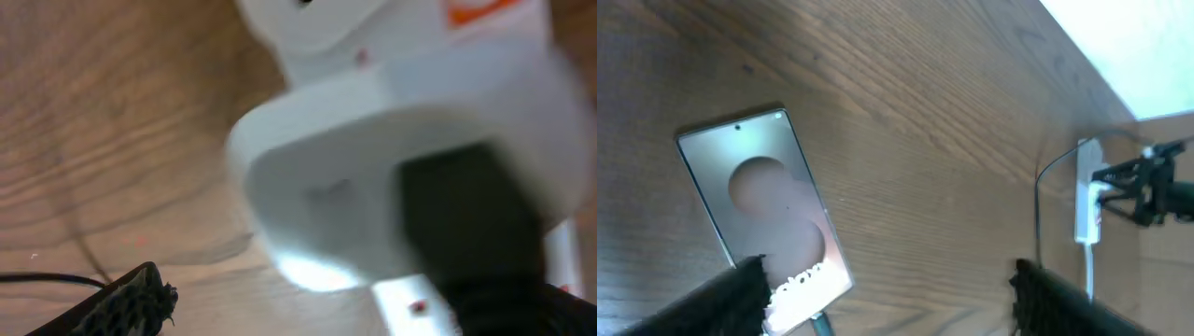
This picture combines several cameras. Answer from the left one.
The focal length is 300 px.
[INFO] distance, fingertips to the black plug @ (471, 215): 5.8 cm
